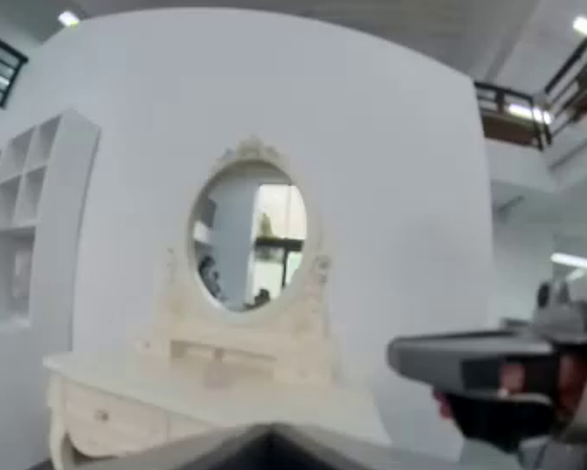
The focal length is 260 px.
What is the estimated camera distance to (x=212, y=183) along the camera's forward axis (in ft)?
3.30

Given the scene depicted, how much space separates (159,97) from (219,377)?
4.440ft

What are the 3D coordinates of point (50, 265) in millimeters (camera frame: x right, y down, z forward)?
(-1161, 88, 945)

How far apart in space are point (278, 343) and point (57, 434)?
817 millimetres

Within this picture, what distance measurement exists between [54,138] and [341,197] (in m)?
1.41

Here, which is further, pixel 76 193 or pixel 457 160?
pixel 76 193

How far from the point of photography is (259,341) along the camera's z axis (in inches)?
32.32

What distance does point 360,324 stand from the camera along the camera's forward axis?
807 millimetres

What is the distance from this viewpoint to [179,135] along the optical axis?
3.635 ft

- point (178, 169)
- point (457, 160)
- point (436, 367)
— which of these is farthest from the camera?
point (178, 169)

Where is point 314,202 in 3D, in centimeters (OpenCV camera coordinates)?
(7.1, -11.2, 90.4)

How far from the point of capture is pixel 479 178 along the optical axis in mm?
899

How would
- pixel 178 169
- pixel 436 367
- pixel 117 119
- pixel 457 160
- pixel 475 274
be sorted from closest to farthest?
pixel 436 367, pixel 475 274, pixel 457 160, pixel 178 169, pixel 117 119

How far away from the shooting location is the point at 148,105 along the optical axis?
1.21 m

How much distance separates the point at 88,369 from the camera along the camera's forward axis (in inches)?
20.66

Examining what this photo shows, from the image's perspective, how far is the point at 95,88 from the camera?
4.533 feet

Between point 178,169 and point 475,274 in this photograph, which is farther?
point 178,169

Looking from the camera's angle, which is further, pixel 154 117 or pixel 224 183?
pixel 154 117

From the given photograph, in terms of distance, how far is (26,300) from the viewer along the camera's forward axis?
0.99 metres

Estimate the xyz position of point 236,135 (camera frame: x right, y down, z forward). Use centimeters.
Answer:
(-22.3, -41.4, 104.9)

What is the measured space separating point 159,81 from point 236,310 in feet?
4.18

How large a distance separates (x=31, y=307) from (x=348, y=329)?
4.526ft

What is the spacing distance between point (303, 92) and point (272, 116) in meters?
0.17
